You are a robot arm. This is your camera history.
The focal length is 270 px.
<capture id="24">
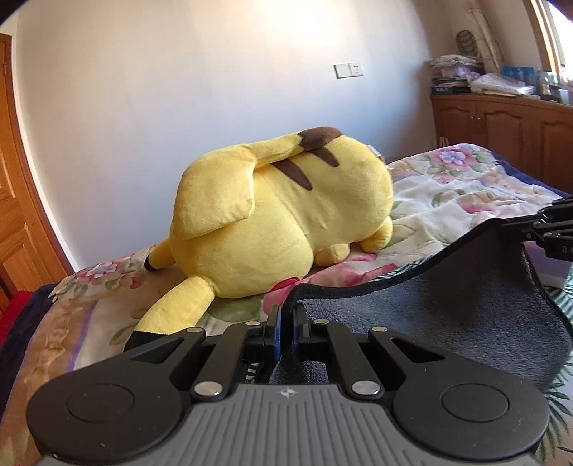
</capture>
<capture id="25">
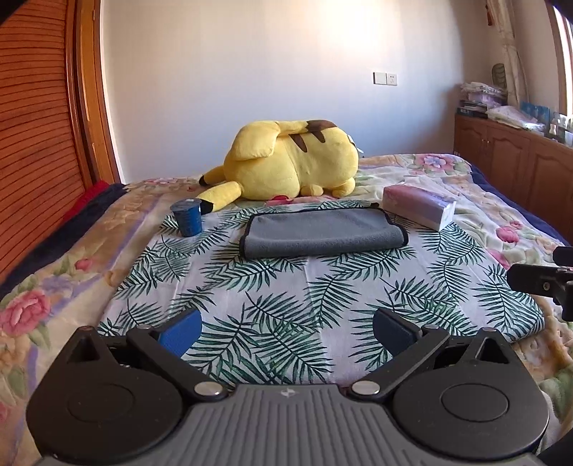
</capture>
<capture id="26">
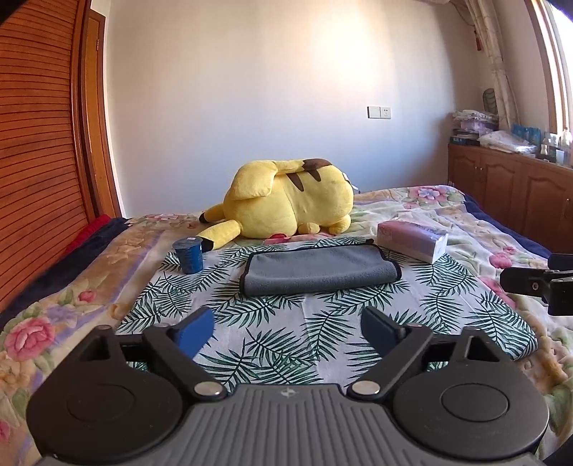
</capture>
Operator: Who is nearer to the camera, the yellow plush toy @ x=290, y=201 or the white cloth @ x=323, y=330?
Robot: the white cloth
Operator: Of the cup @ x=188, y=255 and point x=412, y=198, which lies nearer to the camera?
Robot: the cup @ x=188, y=255
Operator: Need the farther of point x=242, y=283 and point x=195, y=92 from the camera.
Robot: point x=195, y=92
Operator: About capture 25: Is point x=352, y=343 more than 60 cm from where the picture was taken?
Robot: no
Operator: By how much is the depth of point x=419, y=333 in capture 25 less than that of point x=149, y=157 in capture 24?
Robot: 109.3 cm
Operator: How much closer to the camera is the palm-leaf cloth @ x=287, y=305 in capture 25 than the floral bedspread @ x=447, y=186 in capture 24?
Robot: 24.0 cm
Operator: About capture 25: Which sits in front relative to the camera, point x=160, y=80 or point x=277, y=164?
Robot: point x=277, y=164
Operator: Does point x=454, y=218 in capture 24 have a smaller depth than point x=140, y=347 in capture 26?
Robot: no
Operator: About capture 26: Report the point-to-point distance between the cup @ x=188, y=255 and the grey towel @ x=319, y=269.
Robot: 27.3 cm
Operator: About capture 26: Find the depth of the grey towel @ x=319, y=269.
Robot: 51.8 cm
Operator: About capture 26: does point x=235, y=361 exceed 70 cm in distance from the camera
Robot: no
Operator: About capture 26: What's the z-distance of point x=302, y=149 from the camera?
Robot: 167.2 cm
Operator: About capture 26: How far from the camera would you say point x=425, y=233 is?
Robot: 52.2 cm
